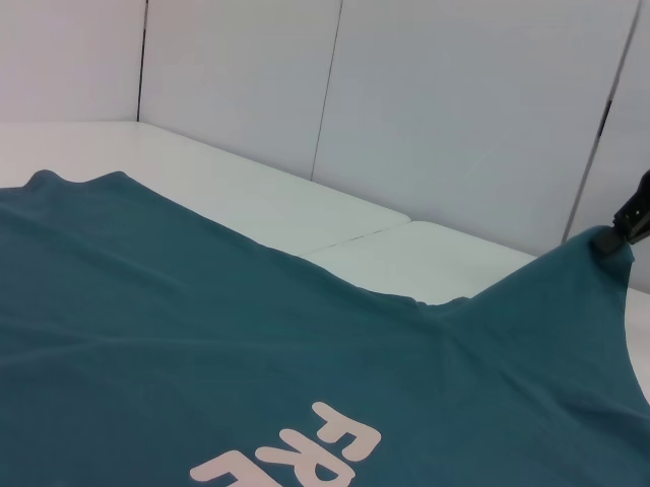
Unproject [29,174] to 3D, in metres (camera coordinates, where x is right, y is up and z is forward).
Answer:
(-0.331, 0.085, 0.716)

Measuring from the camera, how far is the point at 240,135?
102.1 centimetres

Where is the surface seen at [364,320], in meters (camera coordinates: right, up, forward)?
(0.035, -0.057, 0.482)

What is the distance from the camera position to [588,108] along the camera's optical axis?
2.399ft

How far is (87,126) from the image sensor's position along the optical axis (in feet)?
3.32

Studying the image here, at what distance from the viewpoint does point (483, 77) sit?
2.590 ft

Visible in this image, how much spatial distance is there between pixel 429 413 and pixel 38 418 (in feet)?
0.71

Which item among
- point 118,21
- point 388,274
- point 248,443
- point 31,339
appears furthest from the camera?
point 118,21

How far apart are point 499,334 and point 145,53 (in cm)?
85.2

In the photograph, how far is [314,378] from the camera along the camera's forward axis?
39.0cm

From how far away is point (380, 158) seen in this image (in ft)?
2.92

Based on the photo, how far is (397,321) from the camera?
486 millimetres

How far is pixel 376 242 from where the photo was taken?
0.72 m

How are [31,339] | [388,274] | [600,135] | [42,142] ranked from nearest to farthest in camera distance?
1. [31,339]
2. [388,274]
3. [600,135]
4. [42,142]

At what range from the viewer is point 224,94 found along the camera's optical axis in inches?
40.19

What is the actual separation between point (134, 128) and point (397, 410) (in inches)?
32.89

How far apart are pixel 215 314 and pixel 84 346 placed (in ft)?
0.33

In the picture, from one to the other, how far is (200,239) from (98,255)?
105 millimetres

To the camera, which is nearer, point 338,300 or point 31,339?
point 31,339

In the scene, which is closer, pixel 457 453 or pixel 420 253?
pixel 457 453

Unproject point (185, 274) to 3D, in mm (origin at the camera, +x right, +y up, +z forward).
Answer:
(-111, -22, 518)

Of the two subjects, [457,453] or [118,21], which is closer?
[457,453]

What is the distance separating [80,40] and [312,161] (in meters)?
0.41
